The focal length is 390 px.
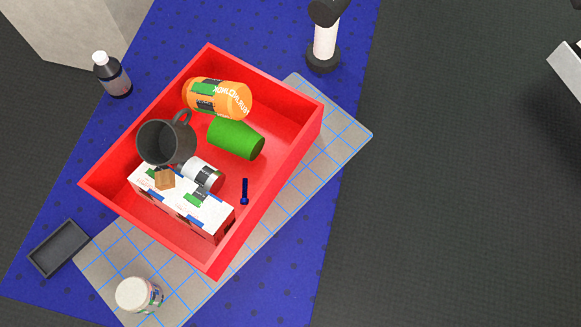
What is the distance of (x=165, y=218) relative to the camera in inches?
32.39

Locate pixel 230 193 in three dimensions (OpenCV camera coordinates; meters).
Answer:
(-0.130, 0.064, 0.847)

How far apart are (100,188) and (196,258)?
9.37 inches

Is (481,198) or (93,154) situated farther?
(481,198)

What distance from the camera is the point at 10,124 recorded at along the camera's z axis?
1846 millimetres

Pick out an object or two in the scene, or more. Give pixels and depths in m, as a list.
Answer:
- jar (139, 296): 0.670 m
- tray (59, 248): 0.794 m
- mug (163, 140): 0.811 m
- bottle (201, 174): 0.801 m

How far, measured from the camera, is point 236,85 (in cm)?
75.5

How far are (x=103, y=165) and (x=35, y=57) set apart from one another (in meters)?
1.667

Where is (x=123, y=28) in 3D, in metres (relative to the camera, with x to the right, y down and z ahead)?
(-0.696, -0.561, 1.632)

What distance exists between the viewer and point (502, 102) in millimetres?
1928

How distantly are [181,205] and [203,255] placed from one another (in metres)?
0.117

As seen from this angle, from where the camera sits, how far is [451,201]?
1.714 m

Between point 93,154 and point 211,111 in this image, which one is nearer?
point 211,111

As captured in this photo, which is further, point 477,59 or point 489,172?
point 477,59

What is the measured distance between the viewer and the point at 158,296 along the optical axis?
0.725 metres

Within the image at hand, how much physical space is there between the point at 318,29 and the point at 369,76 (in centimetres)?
116.6

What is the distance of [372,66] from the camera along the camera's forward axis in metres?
2.010

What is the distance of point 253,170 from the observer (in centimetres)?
86.9
